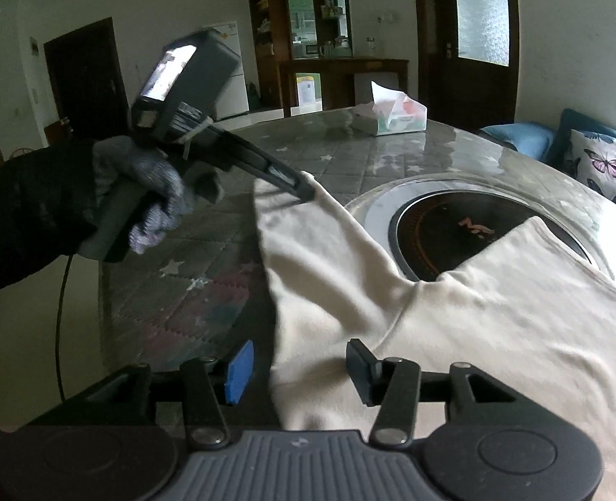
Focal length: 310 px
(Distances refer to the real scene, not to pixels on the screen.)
Now find how far the point at x=453, y=125 is from the point at x=287, y=329. Use a full sentence.

The vector from the point at x=287, y=329 to the point at x=453, y=125 has a length of 98.4 inches.

Where in the image do you see a round black hob, and how far from the camera (in inches)?

x=445, y=232, 11.4 inches

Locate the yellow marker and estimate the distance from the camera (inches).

I don't see any yellow marker in this image.

I want to know how far the point at x=217, y=331 is from the camera. Use a full sentence.

The point at x=217, y=331 sits 8.0 inches from the camera.

Point to the cream garment, then give the depth in inches.

x=488, y=326, 7.3 inches

